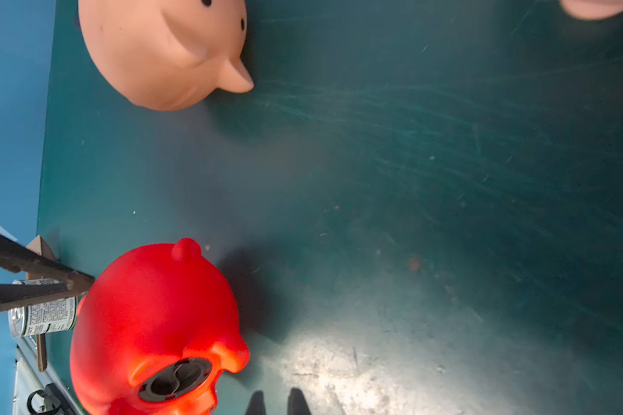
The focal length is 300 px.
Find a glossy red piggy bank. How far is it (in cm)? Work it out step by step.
Pixel: (156, 345)
Edges: (70, 361), (238, 315)
Apparent size = sqrt((238 - 70)^2 + (361 - 315)^2) = 174 px
Actual size: about 10.1 cm
Depth = focal length * actual size / apparent size = 300 * 10.1 / 174 = 17.4 cm
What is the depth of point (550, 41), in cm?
13.1
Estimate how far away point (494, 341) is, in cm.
14.0
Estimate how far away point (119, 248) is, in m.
0.361
